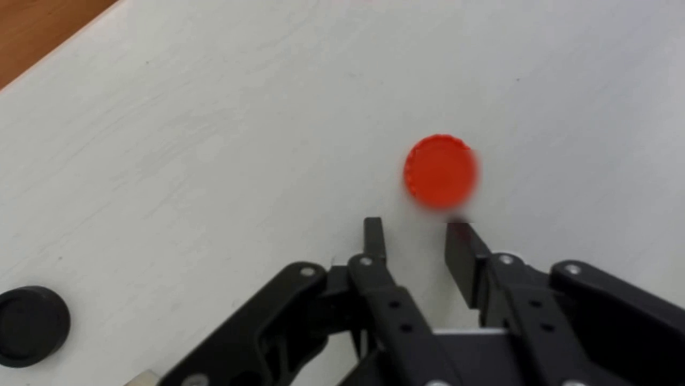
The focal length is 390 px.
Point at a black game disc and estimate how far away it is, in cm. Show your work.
Location: (32, 325)
Opposite edges: (35, 286), (35, 363)
Size in pixels = 363 − 286 = 77 px
True size ≈ 3.0 cm
Depth = focal length × true size / size in pixels = 390 × 3.0 / 77 = 15.2 cm
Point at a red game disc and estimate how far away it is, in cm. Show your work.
Location: (440, 171)
Opposite edges: (431, 209), (450, 135)
Size in pixels = √((450 − 431)² + (209 − 135)²) = 76 px
True size ≈ 3.3 cm
Depth = focal length × true size / size in pixels = 390 × 3.3 / 76 = 16.9 cm
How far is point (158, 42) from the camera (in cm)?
16.9
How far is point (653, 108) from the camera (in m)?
0.180
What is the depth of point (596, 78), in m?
0.179
